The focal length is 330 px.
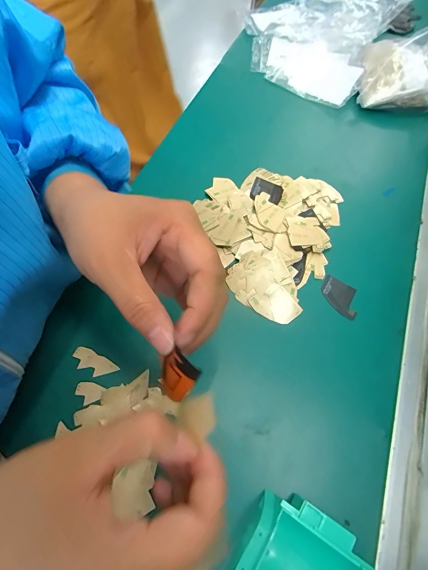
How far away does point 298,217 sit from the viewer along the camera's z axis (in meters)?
0.334

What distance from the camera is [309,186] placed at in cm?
36.4

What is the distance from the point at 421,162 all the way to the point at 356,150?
0.073 metres

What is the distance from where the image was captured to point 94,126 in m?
0.240

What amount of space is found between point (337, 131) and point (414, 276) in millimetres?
218

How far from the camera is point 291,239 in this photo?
321 millimetres

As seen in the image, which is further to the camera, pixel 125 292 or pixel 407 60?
pixel 407 60

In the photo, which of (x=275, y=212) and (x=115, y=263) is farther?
(x=275, y=212)

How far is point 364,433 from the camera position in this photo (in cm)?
25.5

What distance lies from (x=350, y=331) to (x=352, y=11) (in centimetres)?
45.6

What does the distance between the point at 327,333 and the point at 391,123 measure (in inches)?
11.83

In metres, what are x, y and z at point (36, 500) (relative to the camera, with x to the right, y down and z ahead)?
(-0.069, 0.084, 0.131)

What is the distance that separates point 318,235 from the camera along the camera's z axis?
0.328 metres

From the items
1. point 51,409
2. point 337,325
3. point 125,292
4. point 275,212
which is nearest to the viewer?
point 125,292

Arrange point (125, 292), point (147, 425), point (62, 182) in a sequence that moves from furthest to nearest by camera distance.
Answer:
1. point (62, 182)
2. point (125, 292)
3. point (147, 425)

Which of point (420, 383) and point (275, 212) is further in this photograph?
point (275, 212)

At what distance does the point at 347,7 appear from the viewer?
0.464 metres

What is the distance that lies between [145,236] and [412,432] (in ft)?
0.805

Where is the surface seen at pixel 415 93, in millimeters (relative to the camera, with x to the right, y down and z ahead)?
(248, -236, 412)

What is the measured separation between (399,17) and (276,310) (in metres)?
0.579

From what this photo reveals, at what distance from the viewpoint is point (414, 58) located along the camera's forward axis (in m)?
0.429

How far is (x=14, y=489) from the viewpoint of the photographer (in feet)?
0.436

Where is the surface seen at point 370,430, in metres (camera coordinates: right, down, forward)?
(0.119, 0.111, 0.255)
